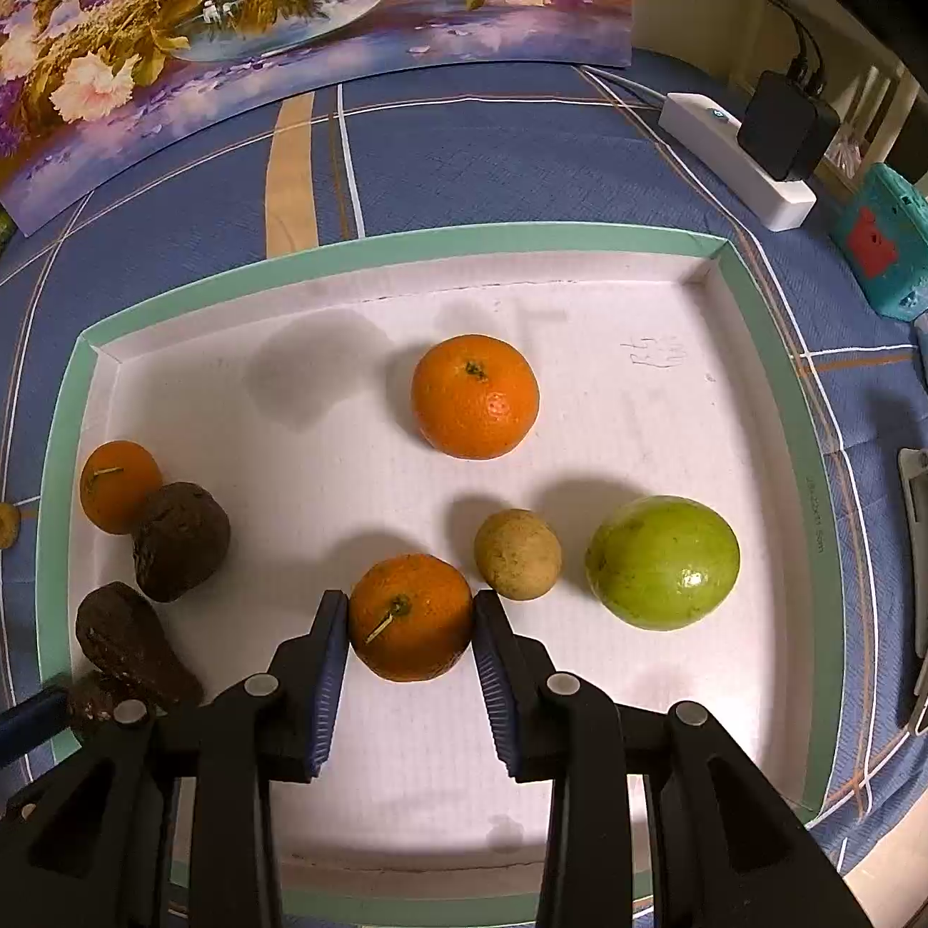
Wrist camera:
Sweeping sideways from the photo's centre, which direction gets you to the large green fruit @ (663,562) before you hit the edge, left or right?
Right
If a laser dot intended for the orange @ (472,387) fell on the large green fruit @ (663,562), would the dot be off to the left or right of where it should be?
Right
